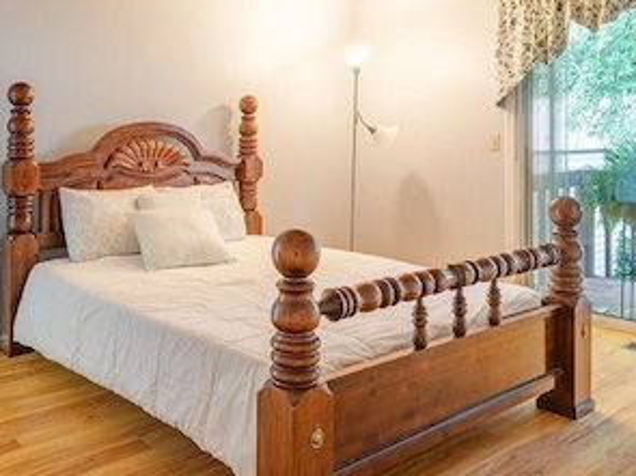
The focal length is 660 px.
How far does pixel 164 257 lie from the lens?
3318 mm

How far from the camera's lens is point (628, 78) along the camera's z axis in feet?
13.3

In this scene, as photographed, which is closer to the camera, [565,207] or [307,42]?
[565,207]

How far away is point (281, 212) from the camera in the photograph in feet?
16.2

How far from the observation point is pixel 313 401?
5.91 ft

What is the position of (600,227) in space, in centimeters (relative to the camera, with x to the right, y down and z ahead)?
(174, -8, 429)

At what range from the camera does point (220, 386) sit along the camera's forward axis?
2092 millimetres

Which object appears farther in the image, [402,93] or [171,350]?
[402,93]

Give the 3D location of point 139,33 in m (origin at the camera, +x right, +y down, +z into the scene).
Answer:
(-1.13, -1.29, 3.98)

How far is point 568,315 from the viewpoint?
2878 mm

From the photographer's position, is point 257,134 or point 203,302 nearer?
point 203,302

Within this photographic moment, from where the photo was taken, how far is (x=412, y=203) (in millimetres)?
5037

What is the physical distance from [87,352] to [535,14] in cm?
332

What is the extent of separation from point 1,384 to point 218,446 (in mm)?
1568

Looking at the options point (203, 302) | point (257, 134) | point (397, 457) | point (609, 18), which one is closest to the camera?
point (397, 457)

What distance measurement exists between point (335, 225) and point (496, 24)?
1.91m

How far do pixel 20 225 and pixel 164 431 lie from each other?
1.54 metres

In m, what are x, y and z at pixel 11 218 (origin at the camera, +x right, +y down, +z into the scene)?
(-1.67, -0.11, 3.43)

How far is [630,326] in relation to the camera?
13.9 feet

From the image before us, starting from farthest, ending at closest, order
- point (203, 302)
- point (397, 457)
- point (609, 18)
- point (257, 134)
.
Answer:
point (257, 134), point (609, 18), point (203, 302), point (397, 457)

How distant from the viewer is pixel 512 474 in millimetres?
2388

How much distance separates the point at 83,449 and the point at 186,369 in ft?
2.02

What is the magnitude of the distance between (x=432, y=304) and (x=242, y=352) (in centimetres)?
88
